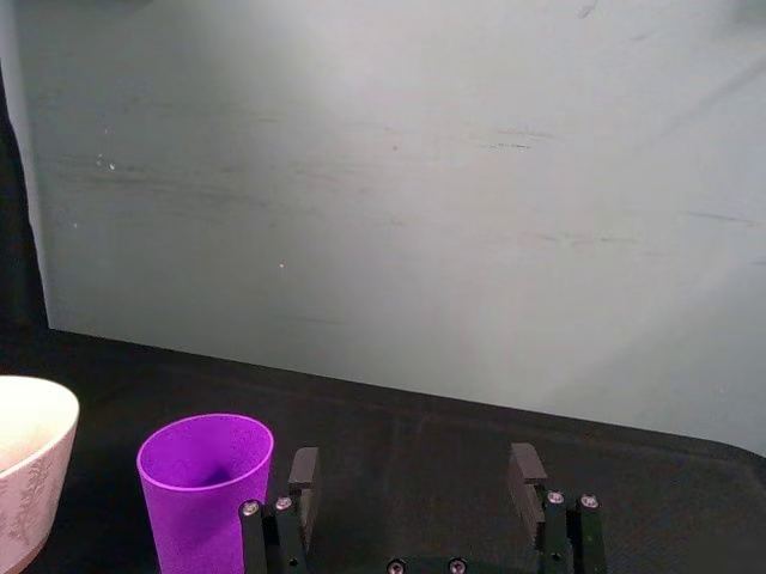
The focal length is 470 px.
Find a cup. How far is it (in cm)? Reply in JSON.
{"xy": [204, 465], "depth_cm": 26.1}
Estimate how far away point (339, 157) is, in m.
0.734
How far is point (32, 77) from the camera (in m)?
0.805
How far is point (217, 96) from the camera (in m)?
0.749
